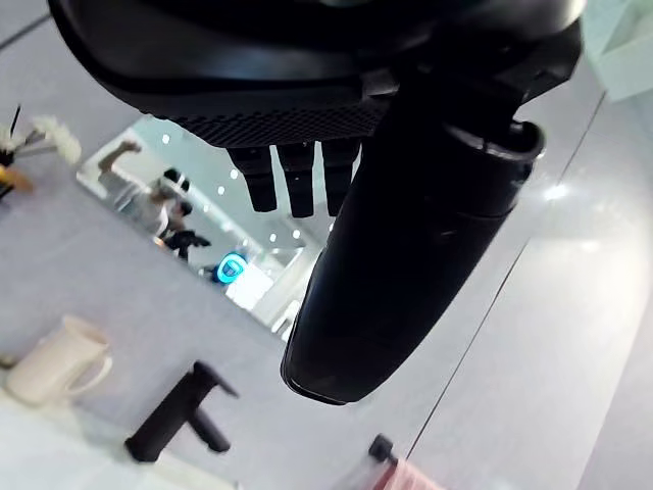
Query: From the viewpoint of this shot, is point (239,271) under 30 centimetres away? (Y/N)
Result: N
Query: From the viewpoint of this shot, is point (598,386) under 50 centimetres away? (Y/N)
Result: N
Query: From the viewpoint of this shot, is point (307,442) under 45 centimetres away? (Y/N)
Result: N
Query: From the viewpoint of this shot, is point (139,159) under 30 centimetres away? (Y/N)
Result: N
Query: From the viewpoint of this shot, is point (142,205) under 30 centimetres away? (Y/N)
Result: N
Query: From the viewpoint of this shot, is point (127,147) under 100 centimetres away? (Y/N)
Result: Y
